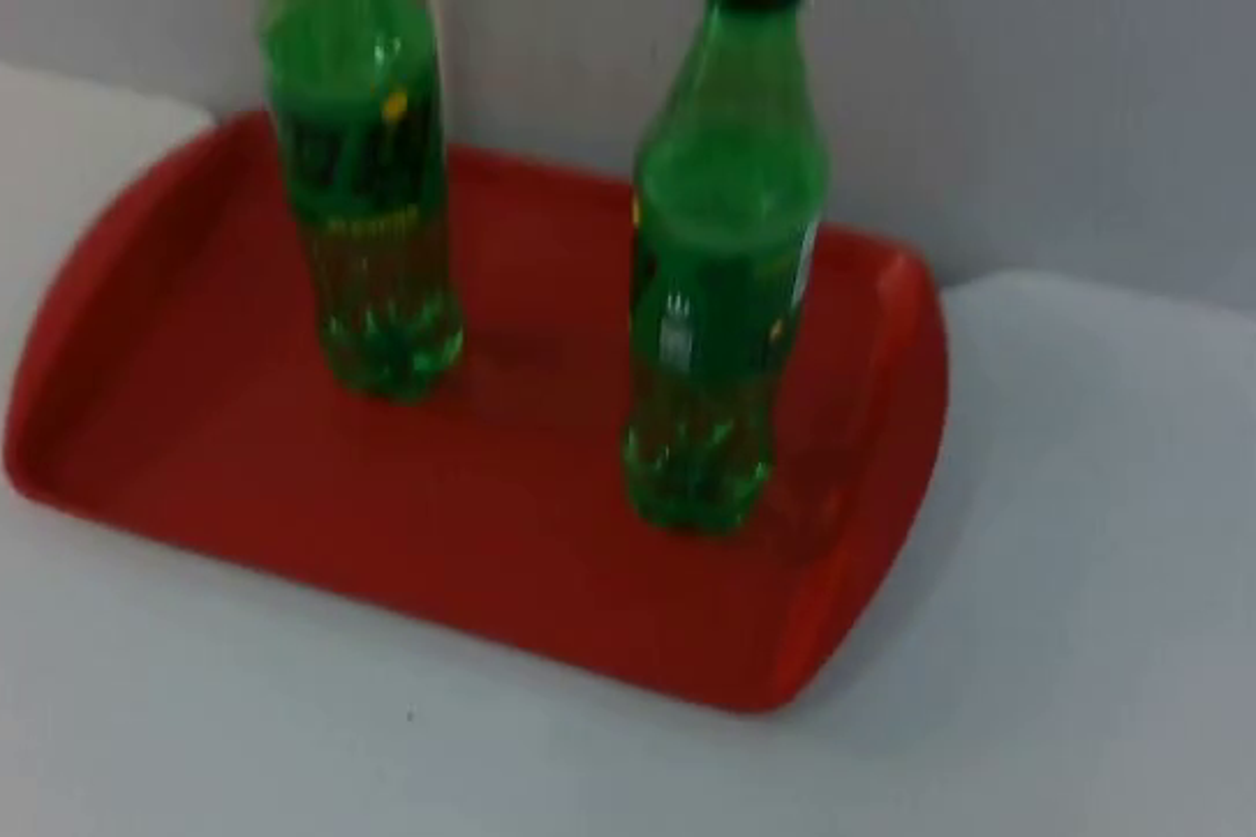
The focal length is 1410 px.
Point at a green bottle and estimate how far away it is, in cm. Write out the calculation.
Location: (732, 163)
Edges: (635, 260), (808, 268)
Apparent size = sqrt((808 - 635)^2 + (268 - 260)^2) = 173 px
Real size: about 5.7 cm
Depth = focal length * real size / apparent size = 1410 * 5.7 / 173 = 46.5 cm
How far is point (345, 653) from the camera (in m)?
0.56
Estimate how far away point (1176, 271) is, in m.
0.63
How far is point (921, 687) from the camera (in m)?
0.54
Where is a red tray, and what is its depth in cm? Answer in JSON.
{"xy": [181, 417], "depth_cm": 62.4}
